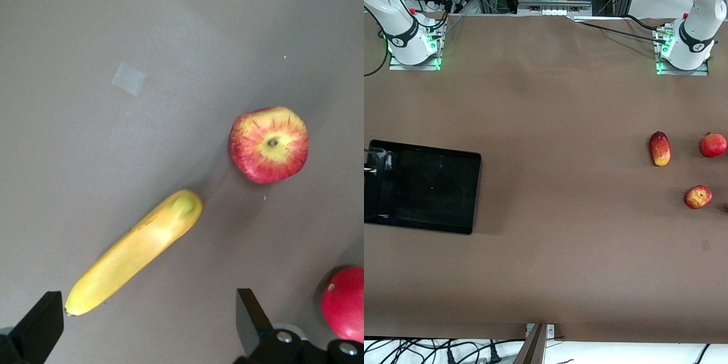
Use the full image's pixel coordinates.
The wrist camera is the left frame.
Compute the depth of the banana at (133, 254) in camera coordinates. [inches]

~11.2 in

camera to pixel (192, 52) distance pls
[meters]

~0.301 m

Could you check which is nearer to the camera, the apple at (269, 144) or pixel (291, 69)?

the apple at (269, 144)

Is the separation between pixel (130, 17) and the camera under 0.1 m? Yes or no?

no

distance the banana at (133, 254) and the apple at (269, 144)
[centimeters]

~16.2 cm

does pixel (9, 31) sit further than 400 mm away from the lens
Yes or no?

no

